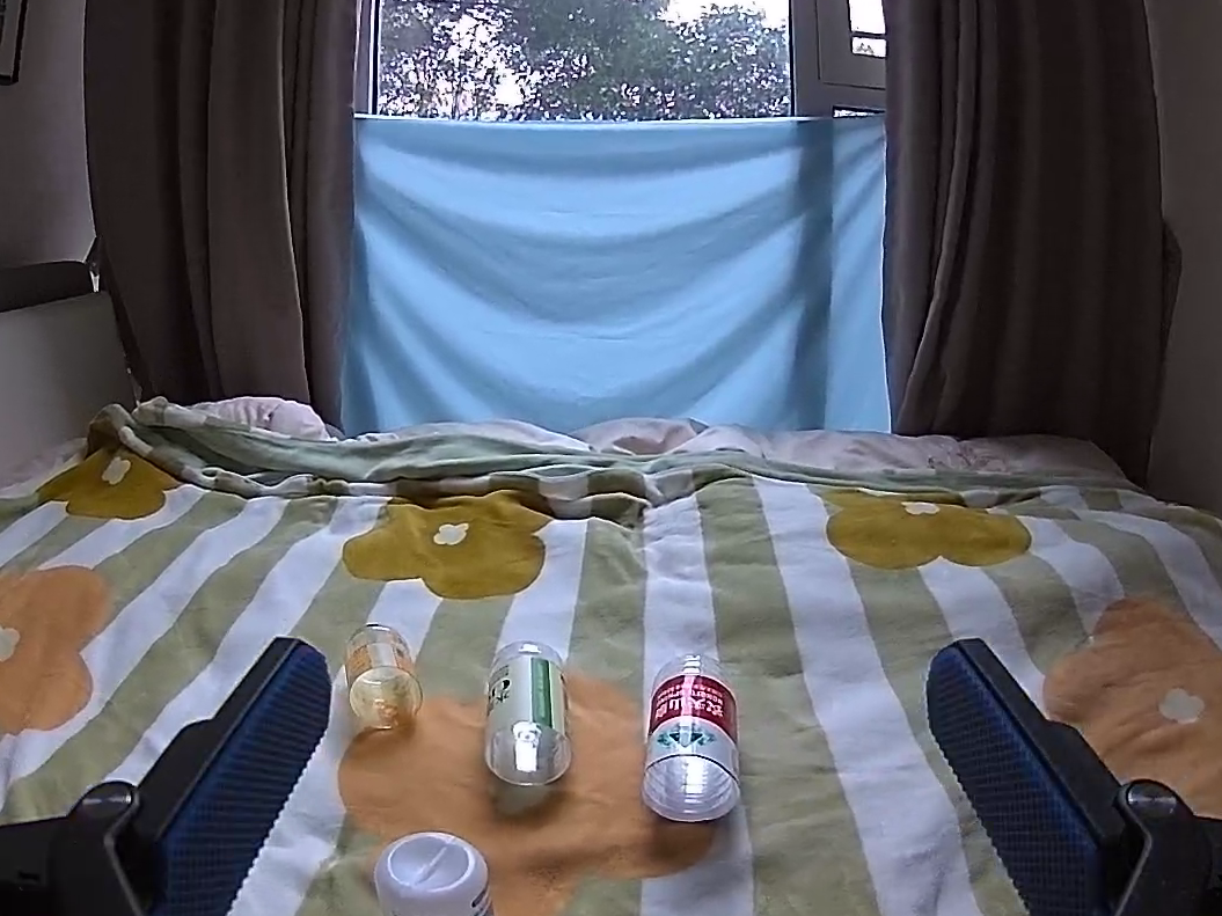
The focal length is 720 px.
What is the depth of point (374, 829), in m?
0.400
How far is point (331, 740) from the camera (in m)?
0.482
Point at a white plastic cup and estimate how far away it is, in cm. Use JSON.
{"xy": [433, 879], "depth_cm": 29.3}
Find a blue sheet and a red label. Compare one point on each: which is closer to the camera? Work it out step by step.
Blue sheet: pixel (562, 278), depth ≈ 130.9 cm
Red label: pixel (696, 696), depth ≈ 45.9 cm
Compare the depths: 45.9 < 130.9
Answer: red label
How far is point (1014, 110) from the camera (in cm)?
105.2
